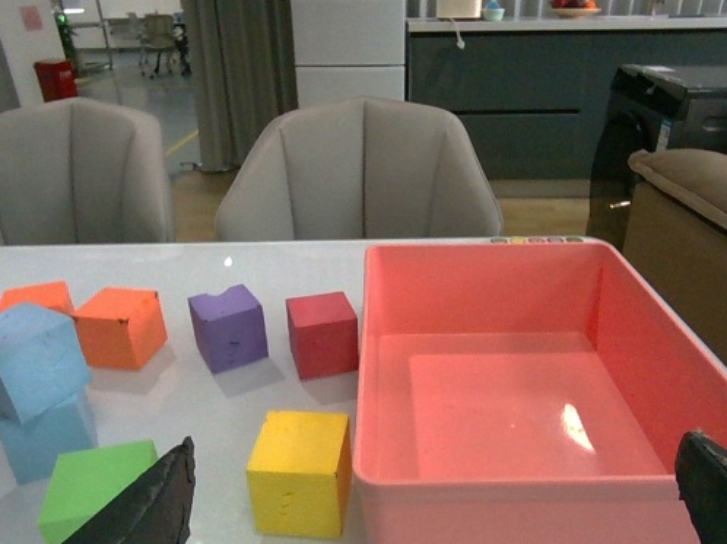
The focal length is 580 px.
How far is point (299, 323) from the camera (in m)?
0.54
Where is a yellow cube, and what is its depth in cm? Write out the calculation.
Position in the image: (301, 470)
Edges: (296, 536), (301, 411)
Size in the image = √((301 - 296)² + (536 - 411)²) = 125 px
Physical size ≈ 8.7 cm
Distance = focal length × physical size / size in the image = 580 × 8.7 / 125 = 40.4 cm
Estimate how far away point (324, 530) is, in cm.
39.9
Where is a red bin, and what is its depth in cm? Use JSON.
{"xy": [554, 512], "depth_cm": 31.7}
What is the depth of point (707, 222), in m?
1.34
